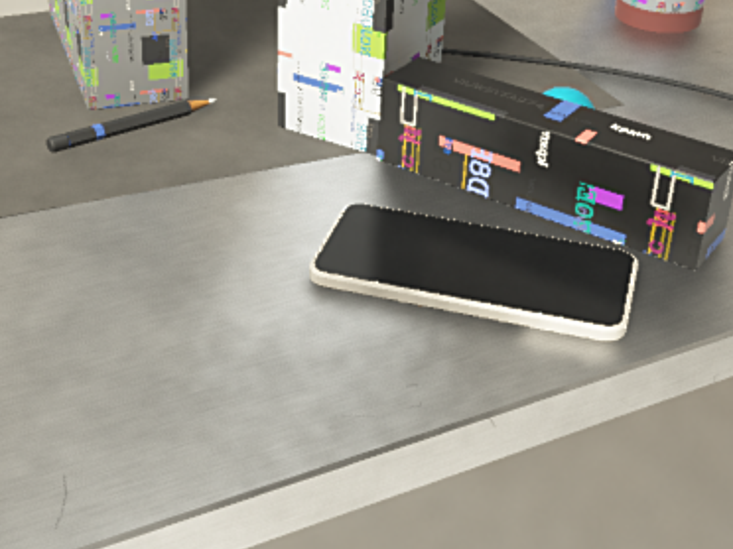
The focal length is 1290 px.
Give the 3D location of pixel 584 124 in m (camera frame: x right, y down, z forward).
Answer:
(0.112, -0.077, 0.667)

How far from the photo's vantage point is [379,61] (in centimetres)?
70.6

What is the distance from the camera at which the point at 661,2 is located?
2.969ft

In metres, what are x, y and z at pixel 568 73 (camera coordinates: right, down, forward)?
(0.133, -0.132, 0.847)

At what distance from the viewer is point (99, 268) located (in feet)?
2.056

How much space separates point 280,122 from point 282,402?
0.845 ft

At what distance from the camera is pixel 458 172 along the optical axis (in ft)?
2.311

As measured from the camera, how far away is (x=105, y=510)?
48.8 centimetres

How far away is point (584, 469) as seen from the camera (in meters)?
1.529

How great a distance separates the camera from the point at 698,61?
0.874 meters

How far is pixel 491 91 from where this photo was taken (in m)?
0.697

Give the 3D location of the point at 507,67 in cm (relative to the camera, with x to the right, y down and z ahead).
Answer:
(9.3, -13.7, 85.1)

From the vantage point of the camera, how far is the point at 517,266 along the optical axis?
63.0 cm
